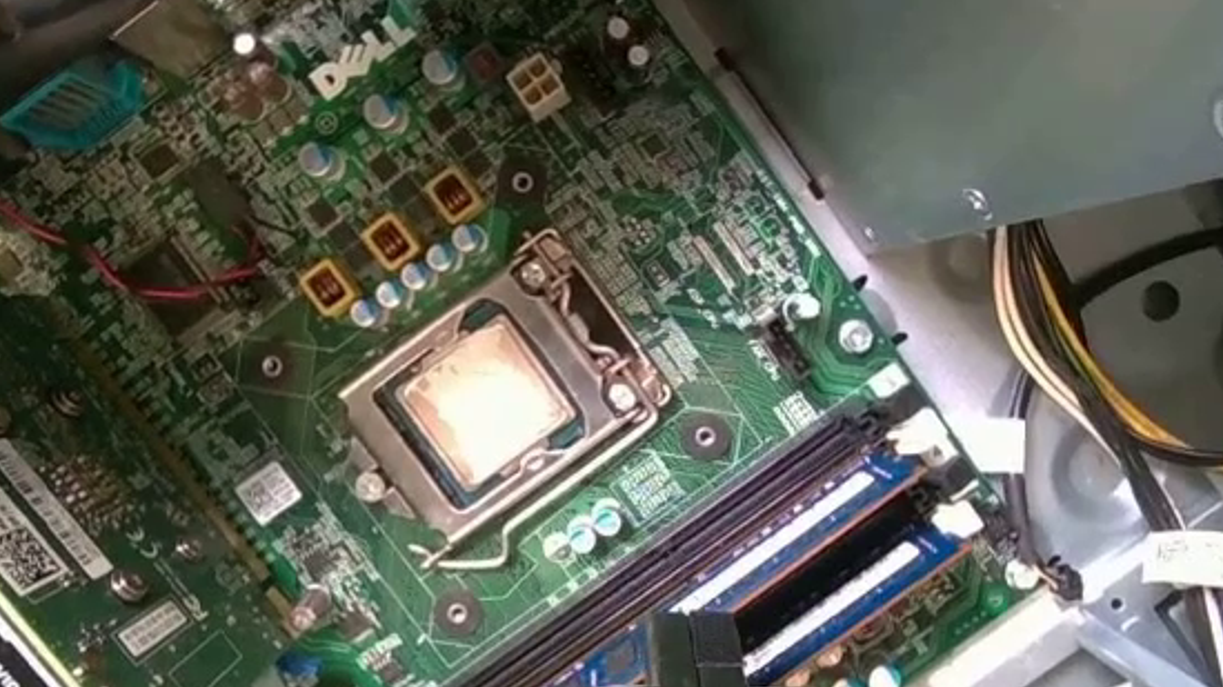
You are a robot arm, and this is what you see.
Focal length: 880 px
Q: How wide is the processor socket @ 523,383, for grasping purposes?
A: 6.7cm
